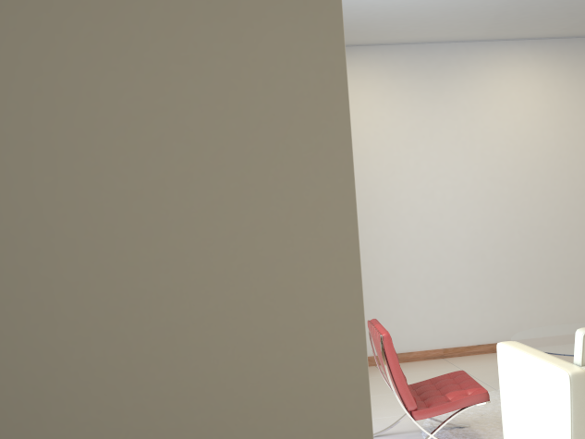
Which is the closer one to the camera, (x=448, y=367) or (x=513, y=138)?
(x=448, y=367)

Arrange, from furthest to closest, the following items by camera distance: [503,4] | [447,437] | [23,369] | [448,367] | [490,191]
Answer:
[490,191], [448,367], [503,4], [447,437], [23,369]

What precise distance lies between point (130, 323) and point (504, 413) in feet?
10.7

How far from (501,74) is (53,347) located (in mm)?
6982

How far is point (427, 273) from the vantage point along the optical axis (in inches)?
322

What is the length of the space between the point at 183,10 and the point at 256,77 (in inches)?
10.0

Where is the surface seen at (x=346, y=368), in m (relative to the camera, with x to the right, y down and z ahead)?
(0.14, 0.39, 2.19)

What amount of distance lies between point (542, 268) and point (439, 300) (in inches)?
45.0

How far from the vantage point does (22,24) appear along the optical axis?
2.09 m

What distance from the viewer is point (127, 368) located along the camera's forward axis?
2.12m

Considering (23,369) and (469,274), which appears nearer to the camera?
(23,369)

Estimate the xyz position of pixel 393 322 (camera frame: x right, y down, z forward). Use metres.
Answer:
(1.01, 1.02, 8.15)

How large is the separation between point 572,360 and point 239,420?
242 inches

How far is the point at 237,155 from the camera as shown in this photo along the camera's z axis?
2.15 metres

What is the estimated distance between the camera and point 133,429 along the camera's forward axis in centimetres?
212

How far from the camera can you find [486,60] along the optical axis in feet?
27.0

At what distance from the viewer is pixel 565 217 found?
8.35 meters

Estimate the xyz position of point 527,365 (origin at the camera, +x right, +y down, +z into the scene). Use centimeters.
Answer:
(126, 79, 437)

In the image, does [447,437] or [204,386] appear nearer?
[204,386]

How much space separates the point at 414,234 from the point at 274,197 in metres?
6.14

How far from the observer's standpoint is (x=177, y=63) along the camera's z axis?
2.13 m

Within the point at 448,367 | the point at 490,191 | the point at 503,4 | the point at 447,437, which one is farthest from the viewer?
the point at 490,191

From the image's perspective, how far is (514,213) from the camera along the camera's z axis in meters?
8.29
